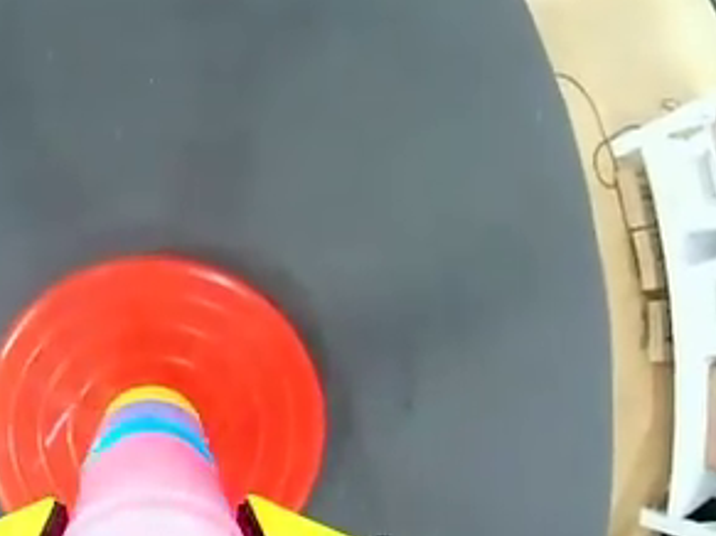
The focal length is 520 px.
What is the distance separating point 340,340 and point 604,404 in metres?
0.214

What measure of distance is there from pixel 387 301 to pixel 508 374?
9.5 centimetres

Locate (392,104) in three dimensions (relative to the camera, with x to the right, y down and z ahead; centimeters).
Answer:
(2.6, -10.0, 31.3)

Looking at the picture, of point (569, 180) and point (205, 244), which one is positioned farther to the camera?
point (569, 180)

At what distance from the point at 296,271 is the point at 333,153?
0.072m

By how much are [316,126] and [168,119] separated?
3.27 inches

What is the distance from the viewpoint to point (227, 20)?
0.937ft

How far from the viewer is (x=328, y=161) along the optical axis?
29.1 centimetres

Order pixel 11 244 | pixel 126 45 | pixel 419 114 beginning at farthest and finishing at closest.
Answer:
pixel 419 114 → pixel 126 45 → pixel 11 244

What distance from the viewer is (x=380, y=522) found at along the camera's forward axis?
0.893ft

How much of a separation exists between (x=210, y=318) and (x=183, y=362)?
0.080 feet

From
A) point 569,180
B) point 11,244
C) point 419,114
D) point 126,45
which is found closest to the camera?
point 11,244

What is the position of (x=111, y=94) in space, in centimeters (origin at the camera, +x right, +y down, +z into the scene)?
(-12.8, -10.0, 25.4)

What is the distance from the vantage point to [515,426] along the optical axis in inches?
12.29

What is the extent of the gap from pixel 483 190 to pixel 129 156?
21.4 cm

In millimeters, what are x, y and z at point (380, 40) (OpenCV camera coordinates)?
(24, -146, 320)

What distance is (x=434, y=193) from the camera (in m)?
0.313

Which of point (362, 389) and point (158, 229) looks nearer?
point (158, 229)

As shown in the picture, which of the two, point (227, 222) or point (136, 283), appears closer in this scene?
point (136, 283)

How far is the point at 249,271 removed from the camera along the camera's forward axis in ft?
0.870

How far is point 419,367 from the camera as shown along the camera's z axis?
0.959ft

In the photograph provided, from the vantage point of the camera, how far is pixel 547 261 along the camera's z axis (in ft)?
1.109

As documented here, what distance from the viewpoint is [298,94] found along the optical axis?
29.2cm
